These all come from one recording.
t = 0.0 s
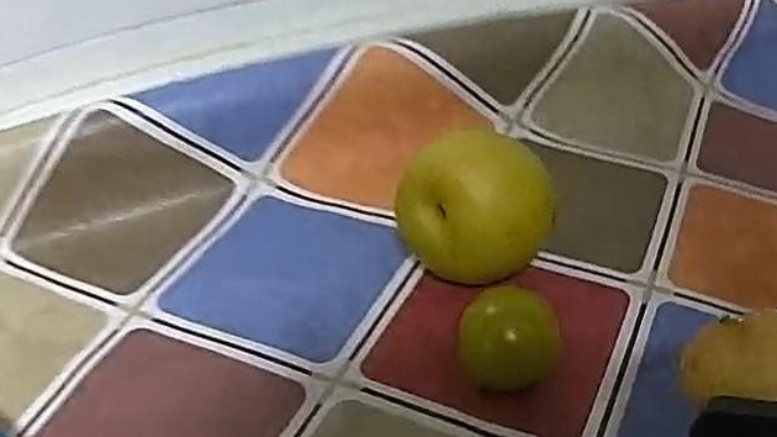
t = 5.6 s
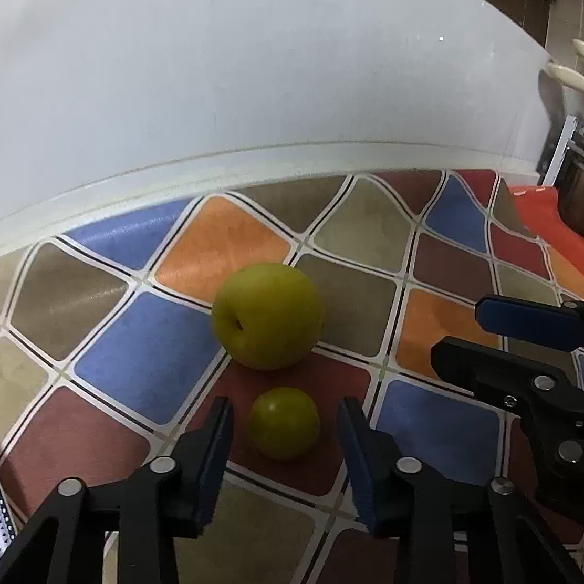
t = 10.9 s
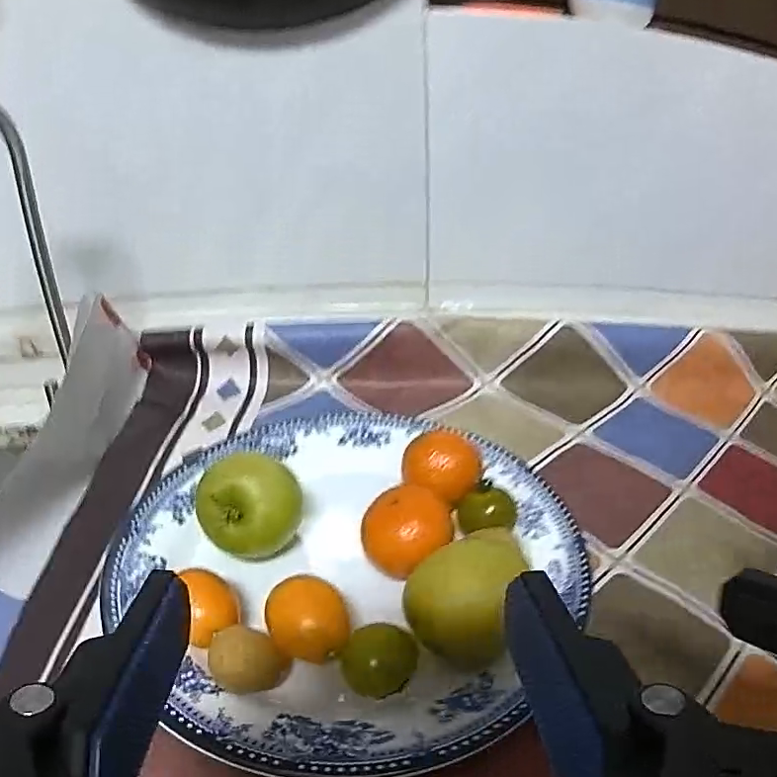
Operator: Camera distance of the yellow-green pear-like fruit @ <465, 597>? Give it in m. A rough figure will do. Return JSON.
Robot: {"result_m": 0.21}
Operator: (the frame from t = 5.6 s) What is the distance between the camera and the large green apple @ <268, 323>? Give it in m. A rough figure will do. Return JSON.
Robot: {"result_m": 0.13}
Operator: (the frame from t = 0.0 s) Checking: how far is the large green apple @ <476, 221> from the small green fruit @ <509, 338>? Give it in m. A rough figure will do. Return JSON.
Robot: {"result_m": 0.04}
